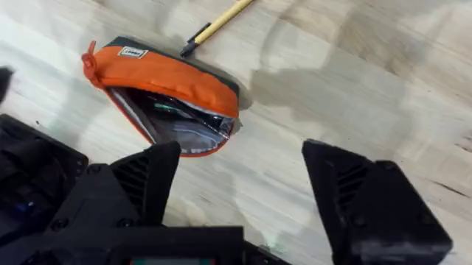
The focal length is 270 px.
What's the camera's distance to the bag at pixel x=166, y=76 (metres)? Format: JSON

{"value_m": 0.332}

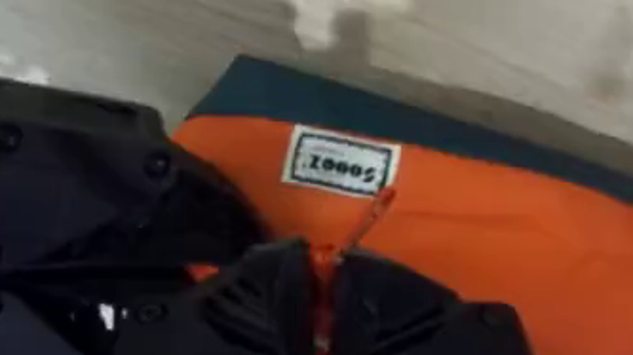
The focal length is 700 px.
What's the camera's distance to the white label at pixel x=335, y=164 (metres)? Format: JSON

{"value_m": 0.234}

